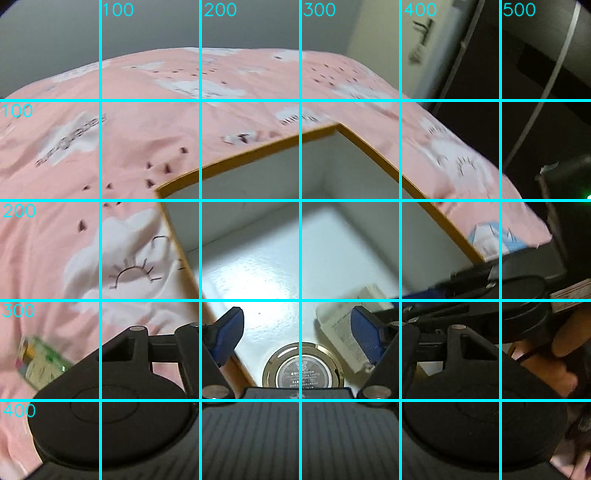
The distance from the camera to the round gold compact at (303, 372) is 233 millimetres.
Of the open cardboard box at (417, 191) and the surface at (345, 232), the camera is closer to the open cardboard box at (417, 191).
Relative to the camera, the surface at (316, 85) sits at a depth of 793 millimetres.
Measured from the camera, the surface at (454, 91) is 1553 millimetres away.
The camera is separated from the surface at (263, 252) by 317 millimetres.
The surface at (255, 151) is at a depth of 253 millimetres.
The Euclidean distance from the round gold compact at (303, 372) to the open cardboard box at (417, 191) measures 199 millimetres.
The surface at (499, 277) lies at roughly 141 millimetres from the camera.
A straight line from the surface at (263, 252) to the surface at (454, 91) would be 2073 millimetres long.
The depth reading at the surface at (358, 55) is 2024 millimetres.
